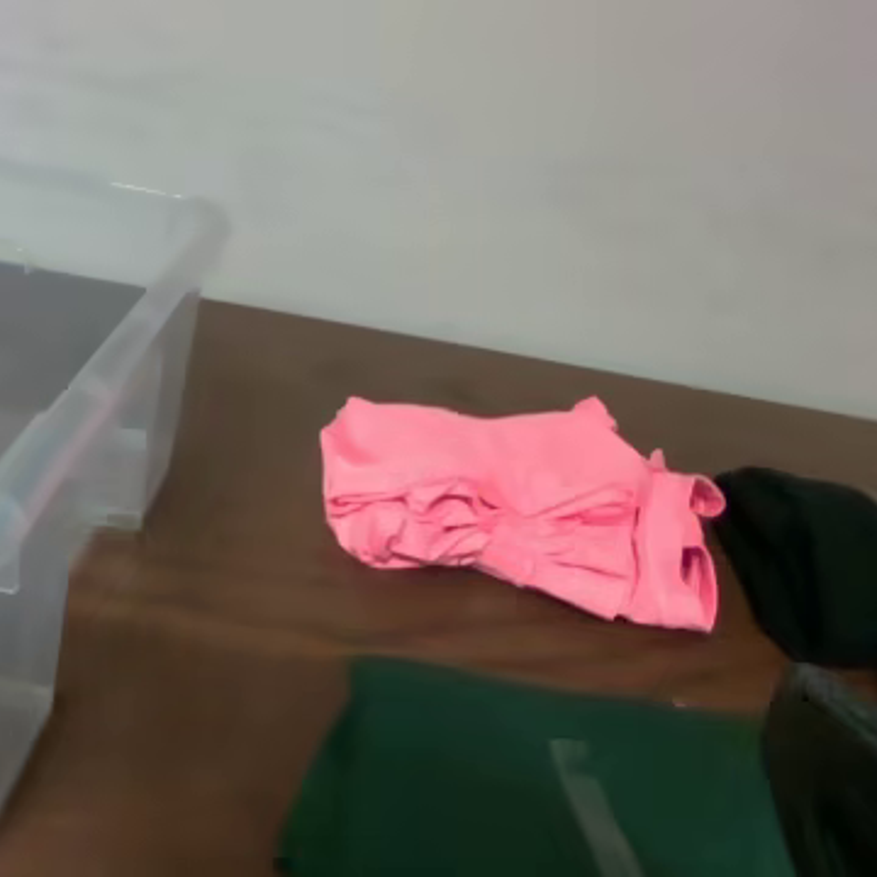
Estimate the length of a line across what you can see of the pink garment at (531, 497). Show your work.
Physical size ≈ 19.6 cm
Edges: (324, 468), (698, 522)
Size in pixels = √((698 - 324)² + (522 - 468)²) = 378 px
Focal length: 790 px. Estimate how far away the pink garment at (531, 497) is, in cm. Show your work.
Depth = focal length × physical size / size in pixels = 790 × 19.6 / 378 = 41.0 cm
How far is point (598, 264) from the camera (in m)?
0.60
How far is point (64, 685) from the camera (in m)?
0.29
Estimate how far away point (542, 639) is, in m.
0.36
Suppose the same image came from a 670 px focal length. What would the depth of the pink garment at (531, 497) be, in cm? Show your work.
Depth = focal length × physical size / size in pixels = 670 × 19.6 / 378 = 34.7 cm
